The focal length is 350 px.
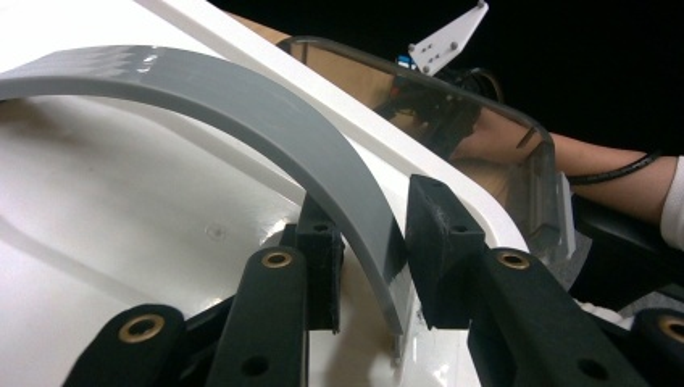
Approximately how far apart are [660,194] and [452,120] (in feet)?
0.889

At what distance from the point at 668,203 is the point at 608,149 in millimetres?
86

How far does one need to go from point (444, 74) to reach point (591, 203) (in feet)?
0.870

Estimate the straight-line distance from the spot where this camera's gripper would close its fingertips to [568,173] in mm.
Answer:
416

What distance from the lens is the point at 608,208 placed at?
44.1 centimetres

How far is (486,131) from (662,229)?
0.851 ft

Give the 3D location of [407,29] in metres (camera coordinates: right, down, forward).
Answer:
(0.148, -0.374, 0.794)

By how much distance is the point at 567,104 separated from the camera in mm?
814

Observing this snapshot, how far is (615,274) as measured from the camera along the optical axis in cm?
45.8

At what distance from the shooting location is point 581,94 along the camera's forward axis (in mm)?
788

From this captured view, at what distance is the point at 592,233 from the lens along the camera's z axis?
1.397 ft

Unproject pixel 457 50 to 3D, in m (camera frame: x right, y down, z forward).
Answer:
(0.110, -0.136, 0.332)

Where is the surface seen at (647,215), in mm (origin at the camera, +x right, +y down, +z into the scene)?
(369, 26, 419)

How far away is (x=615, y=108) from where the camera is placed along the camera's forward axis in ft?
2.566

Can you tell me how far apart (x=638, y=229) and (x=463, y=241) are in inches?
19.00

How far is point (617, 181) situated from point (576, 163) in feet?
0.168

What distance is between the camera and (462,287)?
81mm

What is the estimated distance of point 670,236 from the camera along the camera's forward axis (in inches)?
15.77

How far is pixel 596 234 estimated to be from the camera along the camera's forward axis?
1.392 ft
